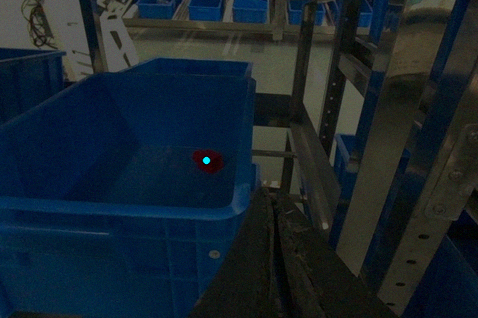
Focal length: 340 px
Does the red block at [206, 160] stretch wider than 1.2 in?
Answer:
Yes
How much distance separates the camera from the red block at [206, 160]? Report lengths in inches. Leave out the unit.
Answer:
25.2
